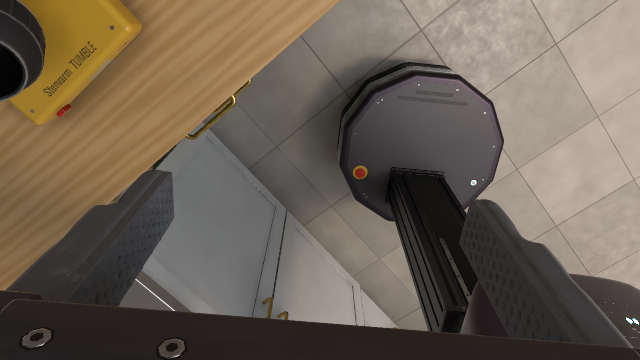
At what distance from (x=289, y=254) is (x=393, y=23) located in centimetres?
84.9

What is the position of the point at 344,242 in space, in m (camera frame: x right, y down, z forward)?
(0.103, 0.263, 1.804)

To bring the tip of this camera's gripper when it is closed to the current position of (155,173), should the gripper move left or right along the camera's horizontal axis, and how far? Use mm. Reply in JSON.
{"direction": "left", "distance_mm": 59}

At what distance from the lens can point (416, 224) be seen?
3.507ft

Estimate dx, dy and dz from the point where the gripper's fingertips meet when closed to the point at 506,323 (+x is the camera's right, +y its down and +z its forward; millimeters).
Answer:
(54, 31, -39)

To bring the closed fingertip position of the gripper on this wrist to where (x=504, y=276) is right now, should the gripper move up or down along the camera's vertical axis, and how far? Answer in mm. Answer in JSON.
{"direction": "down", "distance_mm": 18}

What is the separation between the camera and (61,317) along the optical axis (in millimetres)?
71

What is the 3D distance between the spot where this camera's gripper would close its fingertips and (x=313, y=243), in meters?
1.498

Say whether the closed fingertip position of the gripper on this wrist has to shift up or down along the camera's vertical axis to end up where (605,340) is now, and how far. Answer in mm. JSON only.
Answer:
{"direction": "down", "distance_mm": 25}

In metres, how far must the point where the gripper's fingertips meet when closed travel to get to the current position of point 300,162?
1.495

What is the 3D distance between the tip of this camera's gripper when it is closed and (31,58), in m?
0.484

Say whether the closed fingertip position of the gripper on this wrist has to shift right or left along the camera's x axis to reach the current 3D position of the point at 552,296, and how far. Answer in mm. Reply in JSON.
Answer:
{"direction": "right", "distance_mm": 59}

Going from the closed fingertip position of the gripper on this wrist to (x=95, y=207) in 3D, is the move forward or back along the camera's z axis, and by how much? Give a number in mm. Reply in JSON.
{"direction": "back", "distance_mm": 36}

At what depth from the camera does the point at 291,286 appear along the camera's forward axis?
1307 mm

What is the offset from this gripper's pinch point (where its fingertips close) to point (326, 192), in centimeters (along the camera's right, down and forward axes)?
(2.6, 3.9, 154.4)

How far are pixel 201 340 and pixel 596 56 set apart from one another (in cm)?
177.8

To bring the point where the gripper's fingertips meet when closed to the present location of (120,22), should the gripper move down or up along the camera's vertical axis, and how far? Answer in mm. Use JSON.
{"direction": "up", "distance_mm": 221}

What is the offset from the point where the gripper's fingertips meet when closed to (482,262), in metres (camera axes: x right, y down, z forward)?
(0.055, 0.017, -0.018)

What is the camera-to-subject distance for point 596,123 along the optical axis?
1.583m

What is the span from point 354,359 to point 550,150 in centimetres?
179.1
